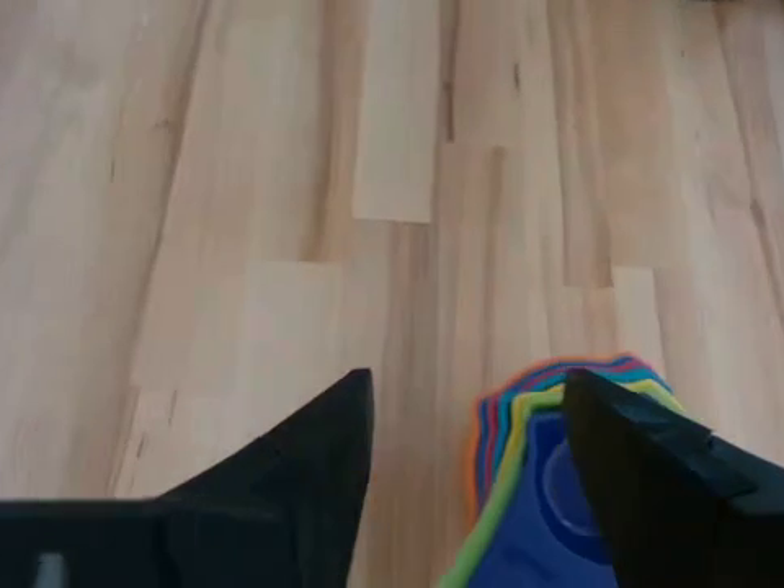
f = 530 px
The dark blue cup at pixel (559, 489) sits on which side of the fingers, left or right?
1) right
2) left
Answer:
1
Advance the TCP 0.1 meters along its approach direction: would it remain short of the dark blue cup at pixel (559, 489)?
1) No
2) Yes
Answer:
1
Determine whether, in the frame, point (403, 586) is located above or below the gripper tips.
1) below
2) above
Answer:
1
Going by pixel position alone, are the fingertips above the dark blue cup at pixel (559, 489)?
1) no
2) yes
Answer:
2
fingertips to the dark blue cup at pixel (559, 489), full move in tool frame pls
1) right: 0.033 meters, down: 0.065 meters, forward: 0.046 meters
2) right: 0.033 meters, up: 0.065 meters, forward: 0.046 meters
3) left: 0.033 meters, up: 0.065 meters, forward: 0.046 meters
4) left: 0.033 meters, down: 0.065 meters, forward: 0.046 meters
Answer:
1
